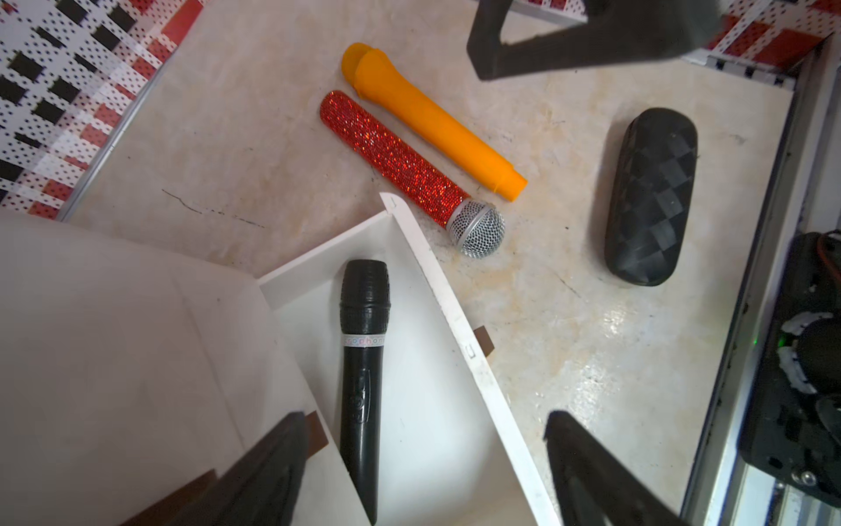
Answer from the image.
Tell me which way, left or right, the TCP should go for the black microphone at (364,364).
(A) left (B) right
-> (A) left
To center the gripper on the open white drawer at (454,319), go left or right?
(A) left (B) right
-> (B) right
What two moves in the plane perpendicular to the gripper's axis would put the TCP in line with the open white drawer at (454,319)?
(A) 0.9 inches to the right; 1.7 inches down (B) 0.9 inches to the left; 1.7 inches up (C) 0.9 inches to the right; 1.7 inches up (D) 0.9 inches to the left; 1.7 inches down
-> (A) 0.9 inches to the right; 1.7 inches down
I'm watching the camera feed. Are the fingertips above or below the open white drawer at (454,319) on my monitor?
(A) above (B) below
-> (B) below
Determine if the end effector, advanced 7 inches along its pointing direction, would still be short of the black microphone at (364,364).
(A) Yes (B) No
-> (B) No
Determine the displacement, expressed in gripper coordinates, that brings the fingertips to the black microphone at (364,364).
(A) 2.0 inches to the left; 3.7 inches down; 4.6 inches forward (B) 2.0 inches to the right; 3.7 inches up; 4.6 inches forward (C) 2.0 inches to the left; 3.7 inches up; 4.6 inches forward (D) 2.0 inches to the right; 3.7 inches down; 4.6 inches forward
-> (A) 2.0 inches to the left; 3.7 inches down; 4.6 inches forward
